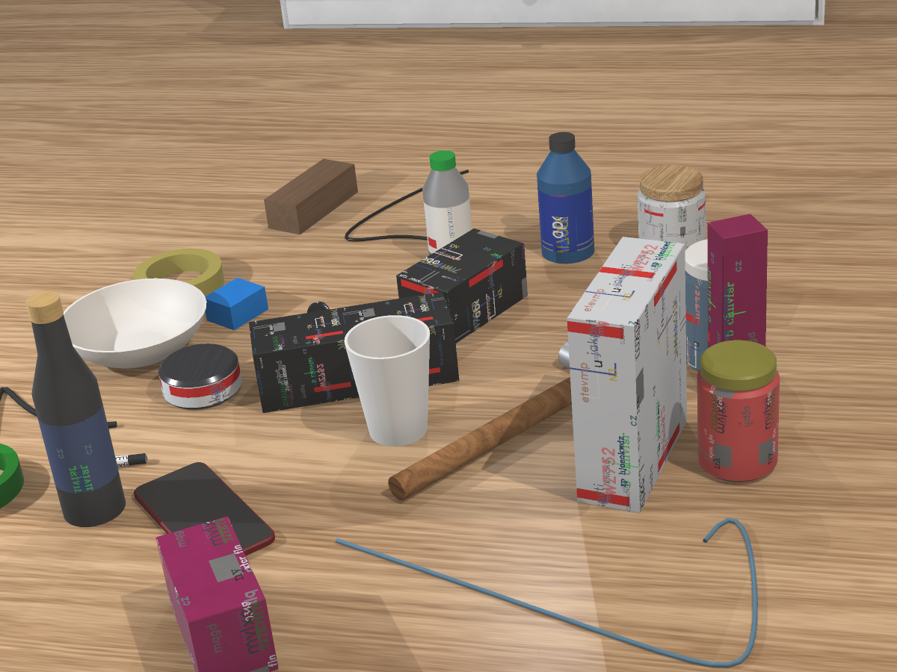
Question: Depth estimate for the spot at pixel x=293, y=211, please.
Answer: 1.97 meters.

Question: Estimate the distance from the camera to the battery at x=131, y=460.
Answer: 1.56 meters.

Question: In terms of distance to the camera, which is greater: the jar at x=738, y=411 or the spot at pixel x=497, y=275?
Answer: The spot at pixel x=497, y=275.

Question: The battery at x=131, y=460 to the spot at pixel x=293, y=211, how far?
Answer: 0.51 meters.

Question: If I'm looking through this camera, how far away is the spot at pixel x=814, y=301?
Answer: 1.73 meters.

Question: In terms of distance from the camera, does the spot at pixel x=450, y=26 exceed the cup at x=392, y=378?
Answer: Yep.

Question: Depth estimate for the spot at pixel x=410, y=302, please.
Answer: 1.66 meters.

